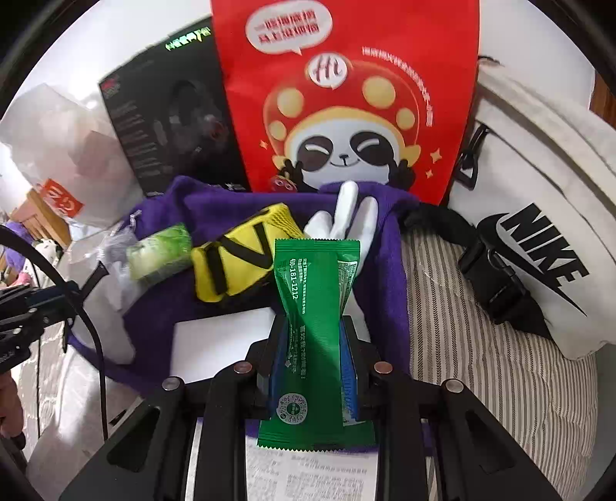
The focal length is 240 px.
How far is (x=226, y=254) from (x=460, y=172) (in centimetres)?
23.8

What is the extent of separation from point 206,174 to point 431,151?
266mm

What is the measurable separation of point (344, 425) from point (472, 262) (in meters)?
0.184

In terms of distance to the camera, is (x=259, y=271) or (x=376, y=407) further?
(x=259, y=271)

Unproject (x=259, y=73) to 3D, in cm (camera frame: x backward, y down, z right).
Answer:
(-16.2, -17.2, -4.9)

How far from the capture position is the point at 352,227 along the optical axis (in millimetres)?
204

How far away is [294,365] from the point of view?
0.110 m

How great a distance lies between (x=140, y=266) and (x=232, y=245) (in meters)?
0.104

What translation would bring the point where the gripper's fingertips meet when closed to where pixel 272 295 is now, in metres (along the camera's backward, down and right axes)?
(-0.048, -0.011, -0.032)

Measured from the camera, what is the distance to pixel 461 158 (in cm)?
18.2

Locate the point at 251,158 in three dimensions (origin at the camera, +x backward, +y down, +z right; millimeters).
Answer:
(-241, -115, -69)

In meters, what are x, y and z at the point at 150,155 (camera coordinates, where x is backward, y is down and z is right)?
(-0.251, -0.150, -0.229)

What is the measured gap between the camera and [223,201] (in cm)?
24.0

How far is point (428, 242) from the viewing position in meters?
0.232

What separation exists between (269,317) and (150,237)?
0.170 m

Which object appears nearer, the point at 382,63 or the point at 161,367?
the point at 382,63

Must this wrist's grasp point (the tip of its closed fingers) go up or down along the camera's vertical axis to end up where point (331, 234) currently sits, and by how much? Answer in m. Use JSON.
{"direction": "up", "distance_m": 0.059}

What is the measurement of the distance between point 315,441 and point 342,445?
0.042 feet

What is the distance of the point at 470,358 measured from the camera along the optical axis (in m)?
0.154

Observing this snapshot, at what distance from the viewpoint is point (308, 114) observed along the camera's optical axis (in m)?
0.186

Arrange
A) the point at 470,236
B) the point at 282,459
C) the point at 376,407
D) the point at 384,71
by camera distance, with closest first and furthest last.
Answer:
the point at 376,407, the point at 282,459, the point at 384,71, the point at 470,236

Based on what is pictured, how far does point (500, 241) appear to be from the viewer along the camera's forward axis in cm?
17.1

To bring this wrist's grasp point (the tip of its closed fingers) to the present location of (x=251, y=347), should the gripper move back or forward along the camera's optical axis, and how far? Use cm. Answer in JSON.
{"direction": "back", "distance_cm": 3.6}

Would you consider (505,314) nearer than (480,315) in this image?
Yes

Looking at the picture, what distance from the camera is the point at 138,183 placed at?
11.92 inches

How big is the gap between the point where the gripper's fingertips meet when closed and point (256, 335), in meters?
0.039

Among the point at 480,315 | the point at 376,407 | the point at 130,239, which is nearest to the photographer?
the point at 376,407
